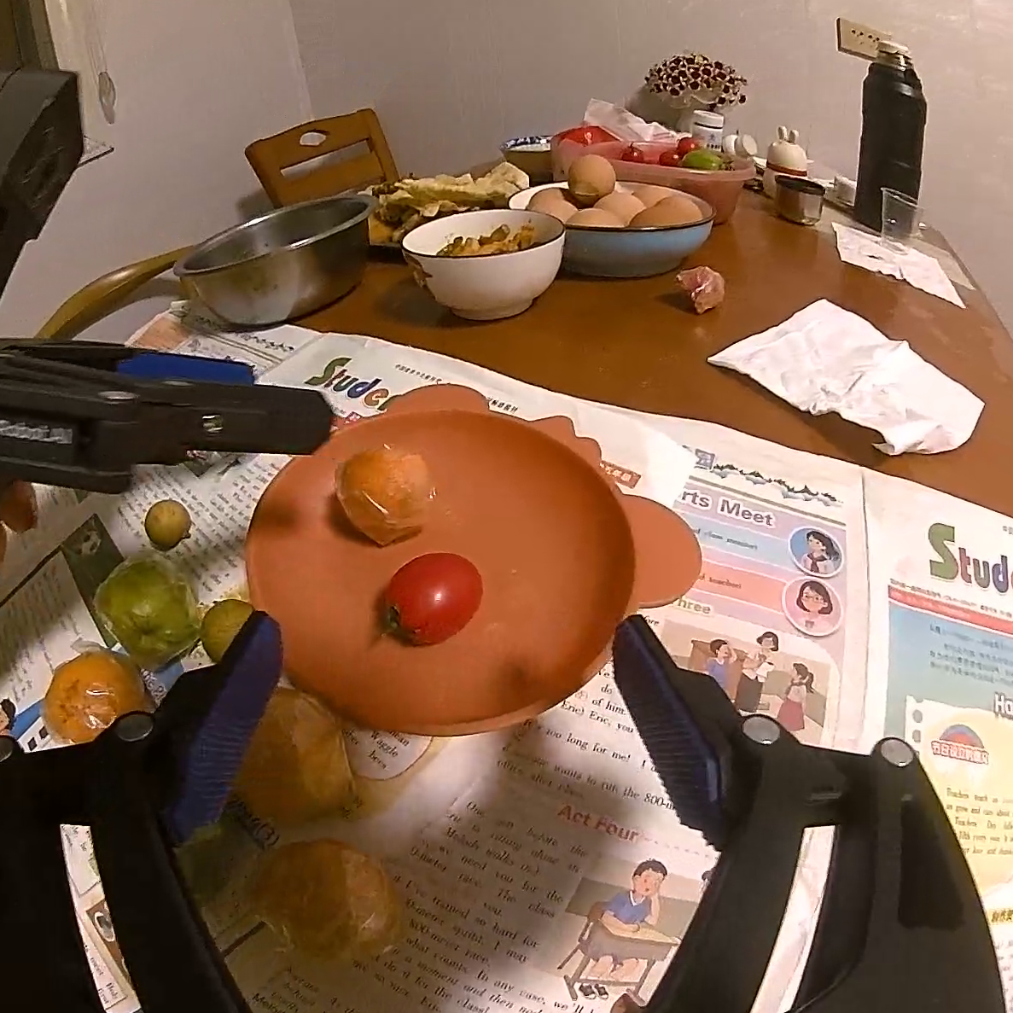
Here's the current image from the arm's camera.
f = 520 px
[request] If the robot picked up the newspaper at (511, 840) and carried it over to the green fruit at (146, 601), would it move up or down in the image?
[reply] Up
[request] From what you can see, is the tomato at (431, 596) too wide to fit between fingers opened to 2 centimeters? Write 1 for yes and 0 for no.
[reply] 1
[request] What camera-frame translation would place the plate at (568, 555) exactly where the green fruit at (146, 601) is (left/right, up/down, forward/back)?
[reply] Left by 15.8 centimeters; down by 1.7 centimeters; back by 2.1 centimeters
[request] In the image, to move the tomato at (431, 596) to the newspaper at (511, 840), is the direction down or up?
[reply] Down
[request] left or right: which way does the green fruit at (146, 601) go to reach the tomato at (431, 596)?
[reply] Right
